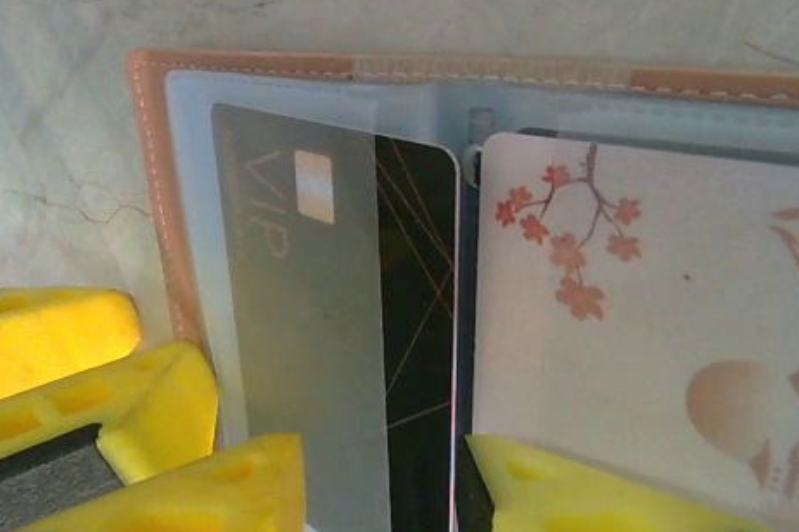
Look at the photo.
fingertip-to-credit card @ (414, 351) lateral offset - 0.5 centimeters to the right
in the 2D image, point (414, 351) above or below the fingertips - above
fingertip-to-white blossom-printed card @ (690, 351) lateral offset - 3.8 centimeters to the right
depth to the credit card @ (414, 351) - 10.6 centimeters
